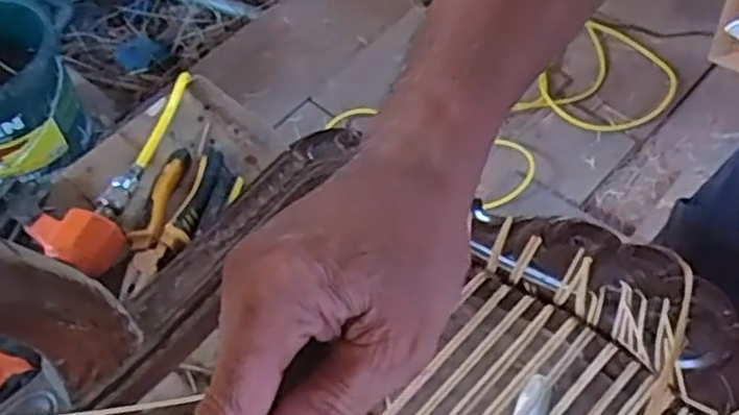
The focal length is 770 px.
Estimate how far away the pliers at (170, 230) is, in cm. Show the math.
Opposite edges: (220, 151), (124, 299)
Physical span across the line of sight ≈ 15.2 cm
Apparent span = sqrt((220 - 124)^2 + (299 - 151)^2) = 176 px
Depth = focal length * physical span / apparent span = 770 * 15.2 / 176 = 66.5 cm
